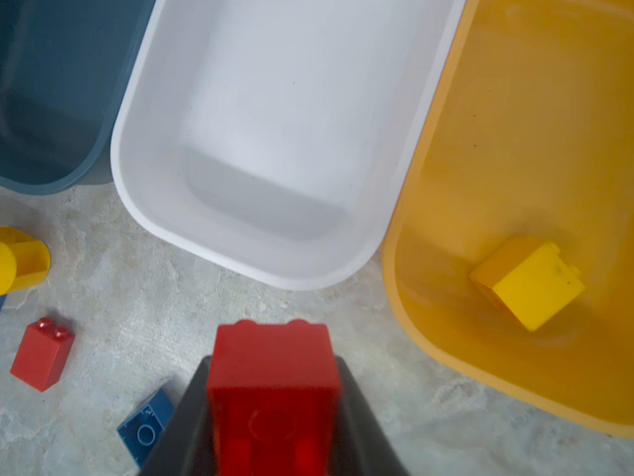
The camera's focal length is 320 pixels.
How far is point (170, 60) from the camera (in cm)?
20.5
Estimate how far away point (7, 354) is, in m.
0.263
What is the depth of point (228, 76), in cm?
24.1
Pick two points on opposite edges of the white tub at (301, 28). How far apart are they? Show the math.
Real size ≈ 16.1 cm
Opposite edges: (149, 21), (425, 114)
Size in pixels = √((425 - 149)² + (114 - 21)²) = 291 px
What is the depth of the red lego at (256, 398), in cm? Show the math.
Real size ≈ 3.0 cm
Opposite edges: (208, 398), (338, 398)
Size in pixels = 338 - 208 = 130 px
Distance from the camera = focal length · real size / size in pixels = 320 · 3.0 / 130 = 7.4 cm
